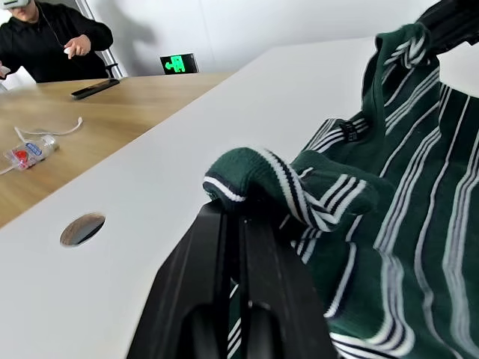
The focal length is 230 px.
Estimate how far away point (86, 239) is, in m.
0.238
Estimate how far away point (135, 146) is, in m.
0.391
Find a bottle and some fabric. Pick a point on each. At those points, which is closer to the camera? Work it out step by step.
Bottle: pixel (31, 152), depth ≈ 41.2 cm
Fabric: pixel (408, 267), depth ≈ 13.8 cm
Compare the depths: 13.8 < 41.2
Answer: fabric
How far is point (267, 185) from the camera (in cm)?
7.3
